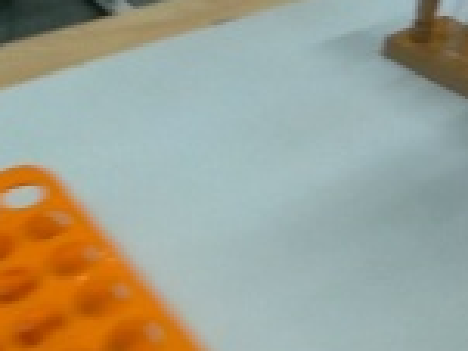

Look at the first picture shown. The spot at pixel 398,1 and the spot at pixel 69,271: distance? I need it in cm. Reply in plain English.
Between the spot at pixel 398,1 and the spot at pixel 69,271, the distance is 41.6 cm.
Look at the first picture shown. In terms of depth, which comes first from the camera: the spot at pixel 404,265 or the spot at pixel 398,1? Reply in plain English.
Of the spot at pixel 404,265 and the spot at pixel 398,1, the shallower in depth is the spot at pixel 404,265.
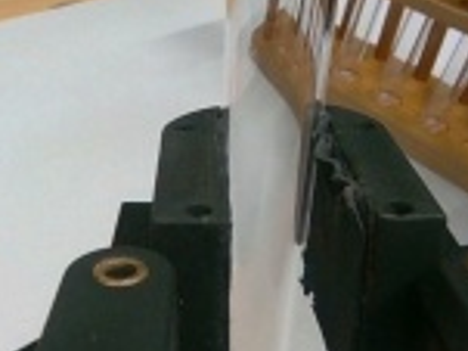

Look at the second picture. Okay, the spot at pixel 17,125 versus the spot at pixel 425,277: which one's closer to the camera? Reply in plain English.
Of the spot at pixel 17,125 and the spot at pixel 425,277, the one in front from the camera's view is the spot at pixel 425,277.
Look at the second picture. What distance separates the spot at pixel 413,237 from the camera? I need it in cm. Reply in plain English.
The spot at pixel 413,237 lies at roughly 7.5 cm from the camera.
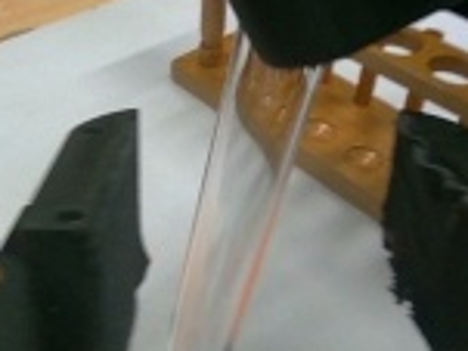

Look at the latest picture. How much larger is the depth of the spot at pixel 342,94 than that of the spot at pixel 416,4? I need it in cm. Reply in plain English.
The difference in camera distance, the spot at pixel 342,94 minus the spot at pixel 416,4, is 31.0 cm.
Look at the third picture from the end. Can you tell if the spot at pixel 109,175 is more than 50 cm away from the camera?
No.
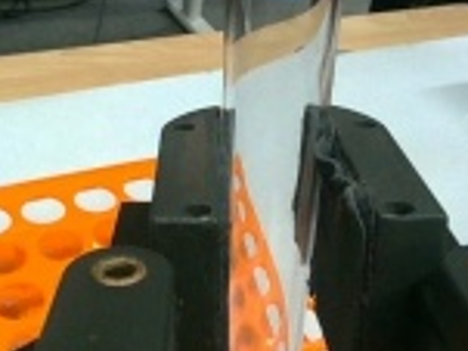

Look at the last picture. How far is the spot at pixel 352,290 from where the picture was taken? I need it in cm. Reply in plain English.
The camera is separated from the spot at pixel 352,290 by 7.8 cm.
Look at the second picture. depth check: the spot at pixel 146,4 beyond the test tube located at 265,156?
Yes.
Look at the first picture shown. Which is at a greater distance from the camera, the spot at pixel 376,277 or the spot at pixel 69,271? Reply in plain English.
Of the spot at pixel 376,277 and the spot at pixel 69,271, the more distant from the viewpoint is the spot at pixel 376,277.
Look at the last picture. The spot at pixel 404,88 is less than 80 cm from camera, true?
Yes.
